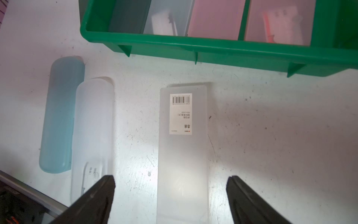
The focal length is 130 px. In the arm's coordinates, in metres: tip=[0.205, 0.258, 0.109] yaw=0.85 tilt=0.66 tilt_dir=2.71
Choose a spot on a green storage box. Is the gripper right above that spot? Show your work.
Green storage box: at (212, 47)
Going straight down, the gripper lands at: (188, 160)
Error right in the picture ≈ 0.037 m
Error up in the picture ≈ 0.129 m
Picture right, in the arm's axes = (cos(yaw), sin(yaw)) = (cos(0.85), sin(0.85)) = (0.660, 0.751)
Picture up, in the arm's axes = (-sin(yaw), cos(yaw)) = (-0.751, 0.660)
Move = error right × picture right + error up × picture up = 0.037 × (0.660, 0.751) + 0.129 × (-0.751, 0.660) = (-0.072, 0.113) m
Goal = tip + move = (0.205, 0.258) + (-0.072, 0.113) = (0.133, 0.371) m
Length of the move = √((-0.072)² + 0.113²) = 0.134 m
Lined up (within 0.02 m)? 0.134 ≥ 0.02, so no
